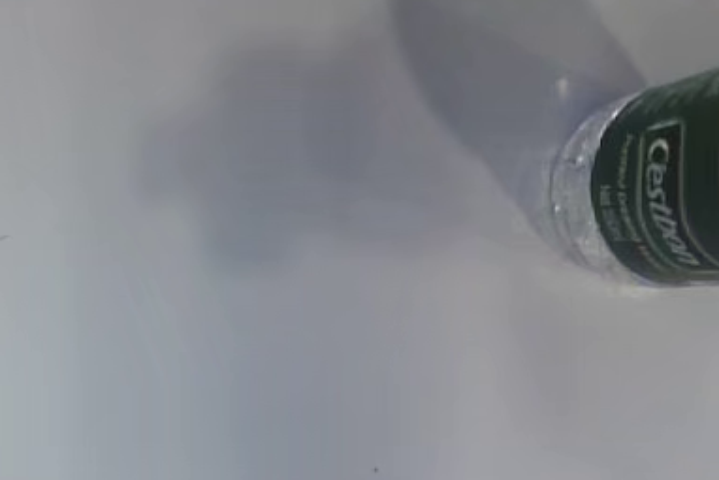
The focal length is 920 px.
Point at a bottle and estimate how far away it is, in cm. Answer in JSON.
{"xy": [704, 177], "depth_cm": 22.8}
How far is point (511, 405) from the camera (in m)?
0.297
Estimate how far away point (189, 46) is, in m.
0.273
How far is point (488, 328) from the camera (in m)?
0.295
